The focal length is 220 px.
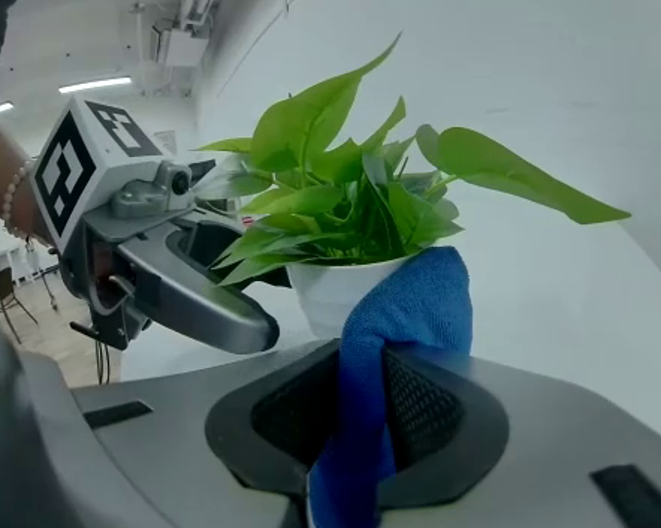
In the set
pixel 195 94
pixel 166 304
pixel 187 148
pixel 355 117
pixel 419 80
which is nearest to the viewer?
pixel 166 304

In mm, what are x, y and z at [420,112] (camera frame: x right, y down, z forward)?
(318, -550, 667)

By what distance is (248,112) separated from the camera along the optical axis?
72.34 inches

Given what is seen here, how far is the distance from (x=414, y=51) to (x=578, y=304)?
103.5 centimetres

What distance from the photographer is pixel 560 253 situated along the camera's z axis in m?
0.45

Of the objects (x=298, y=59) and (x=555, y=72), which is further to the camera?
(x=298, y=59)

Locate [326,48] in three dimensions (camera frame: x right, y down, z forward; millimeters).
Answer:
(-70, -1116, 882)

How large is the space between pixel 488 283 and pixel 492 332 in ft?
0.66

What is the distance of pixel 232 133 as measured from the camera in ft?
7.64

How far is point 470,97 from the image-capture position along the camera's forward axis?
50.9cm

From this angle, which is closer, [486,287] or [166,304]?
[166,304]

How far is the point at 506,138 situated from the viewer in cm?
47.8

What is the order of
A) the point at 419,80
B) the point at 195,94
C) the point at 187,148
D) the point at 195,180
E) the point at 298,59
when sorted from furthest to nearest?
the point at 187,148, the point at 195,94, the point at 195,180, the point at 298,59, the point at 419,80

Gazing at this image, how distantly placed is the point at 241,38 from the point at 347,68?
72.33 inches

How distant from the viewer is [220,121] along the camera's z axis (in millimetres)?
2605

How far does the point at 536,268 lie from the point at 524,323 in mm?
210

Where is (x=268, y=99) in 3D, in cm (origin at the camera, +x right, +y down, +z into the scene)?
(-53.6, -125.2, 149.5)

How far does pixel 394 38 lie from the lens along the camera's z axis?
1.977ft

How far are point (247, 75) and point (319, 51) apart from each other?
1.19m

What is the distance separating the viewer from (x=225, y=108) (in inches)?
92.96

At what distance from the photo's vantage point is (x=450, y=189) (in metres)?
0.66

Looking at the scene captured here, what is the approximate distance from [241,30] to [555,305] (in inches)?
124.37
